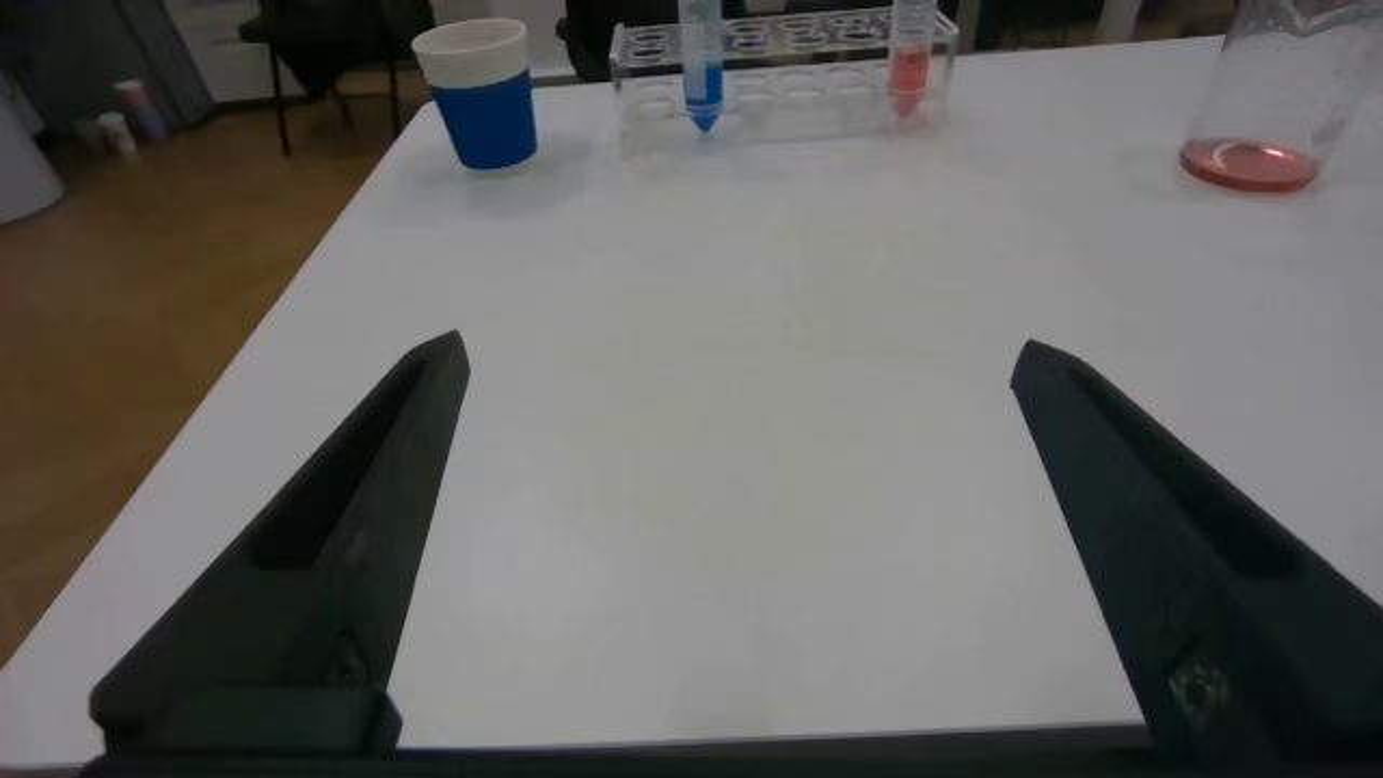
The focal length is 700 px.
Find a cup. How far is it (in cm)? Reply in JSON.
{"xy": [472, 52], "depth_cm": 44.2}
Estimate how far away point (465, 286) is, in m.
0.41
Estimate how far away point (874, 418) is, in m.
0.31
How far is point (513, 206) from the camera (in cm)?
47.3
